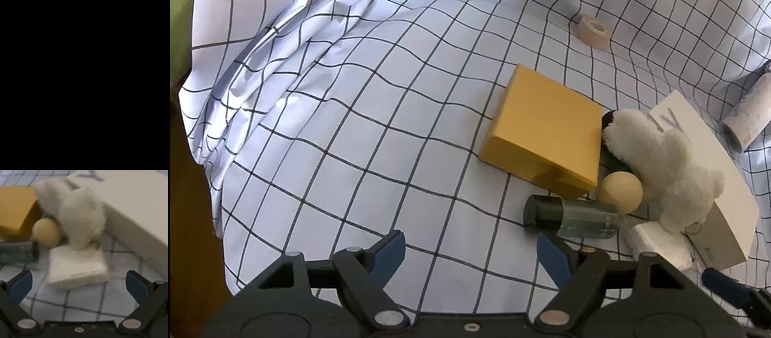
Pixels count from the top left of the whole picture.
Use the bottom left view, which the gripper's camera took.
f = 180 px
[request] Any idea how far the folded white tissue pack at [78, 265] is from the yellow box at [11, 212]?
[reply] approx. 129 millimetres
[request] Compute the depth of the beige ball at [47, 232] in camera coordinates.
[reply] approx. 210 millimetres
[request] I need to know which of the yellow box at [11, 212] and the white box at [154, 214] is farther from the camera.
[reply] the yellow box
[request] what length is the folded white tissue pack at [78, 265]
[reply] approx. 60 millimetres
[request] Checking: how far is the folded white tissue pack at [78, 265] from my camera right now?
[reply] approx. 173 millimetres
